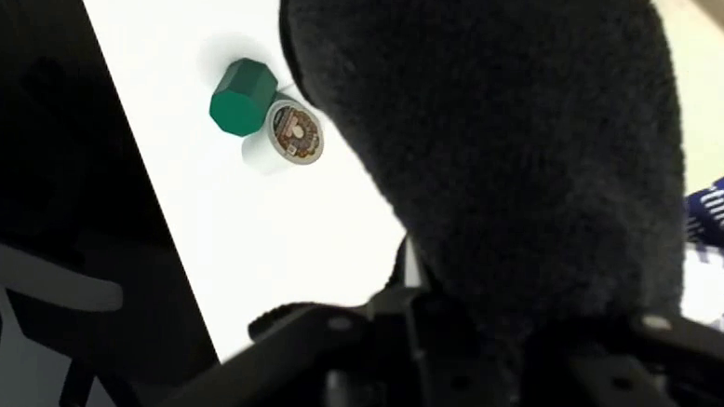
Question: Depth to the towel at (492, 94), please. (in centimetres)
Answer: 12.6cm

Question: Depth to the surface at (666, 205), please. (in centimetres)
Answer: 13.1cm

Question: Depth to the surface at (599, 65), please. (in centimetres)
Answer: 12.7cm

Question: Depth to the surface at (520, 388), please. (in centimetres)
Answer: 12.1cm

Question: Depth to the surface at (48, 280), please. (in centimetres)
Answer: 98.3cm

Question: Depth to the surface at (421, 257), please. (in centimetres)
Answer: 13.5cm

